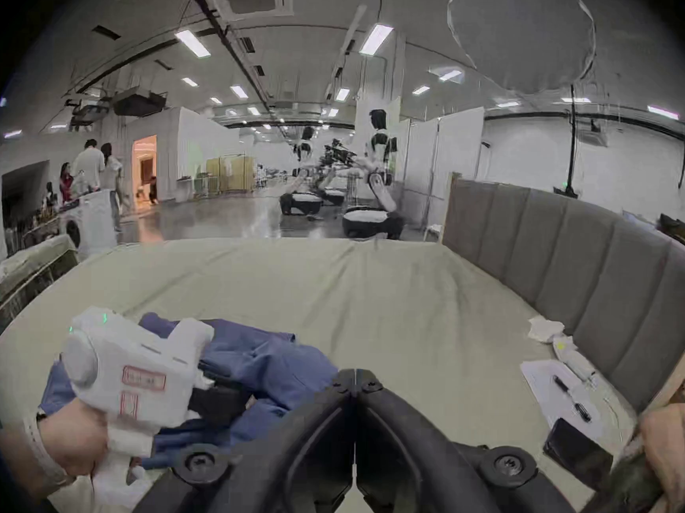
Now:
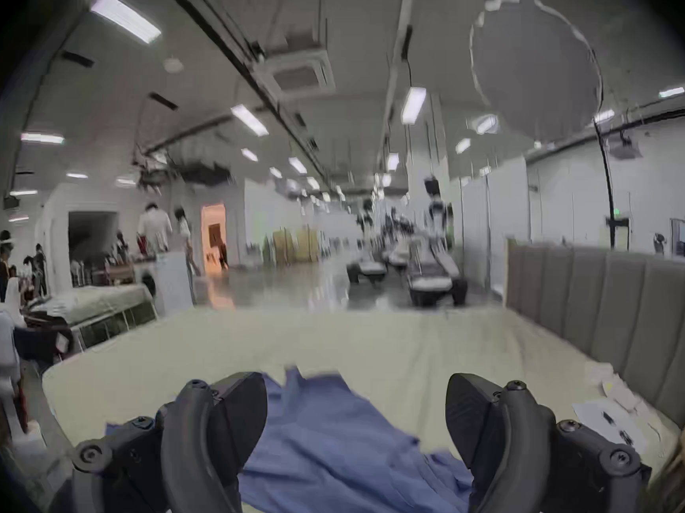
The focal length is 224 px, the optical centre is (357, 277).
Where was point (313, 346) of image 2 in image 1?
[219, 275]
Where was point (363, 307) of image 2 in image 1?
[292, 237]
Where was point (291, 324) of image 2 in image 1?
[203, 252]
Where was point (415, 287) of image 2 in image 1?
[349, 218]
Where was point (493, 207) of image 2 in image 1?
[441, 150]
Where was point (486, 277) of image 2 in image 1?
[424, 217]
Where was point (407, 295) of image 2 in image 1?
[339, 226]
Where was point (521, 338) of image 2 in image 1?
[457, 276]
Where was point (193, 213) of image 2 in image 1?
[124, 148]
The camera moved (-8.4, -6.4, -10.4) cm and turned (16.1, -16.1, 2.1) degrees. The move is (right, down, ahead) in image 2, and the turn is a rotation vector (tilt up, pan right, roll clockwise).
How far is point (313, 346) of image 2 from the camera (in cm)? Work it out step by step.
In image 1: (219, 275)
Lens distortion: too large to triangulate
Depth: about 81.0 cm
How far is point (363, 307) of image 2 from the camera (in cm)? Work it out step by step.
In image 1: (292, 237)
Lens distortion: small
With the camera's turn undone = (292, 237) rotated by (-16.1, 16.1, -2.1) degrees = (357, 302)
Disparity in x = 357 - 363 = -6 px, too small to triangulate
Depth: about 298.5 cm
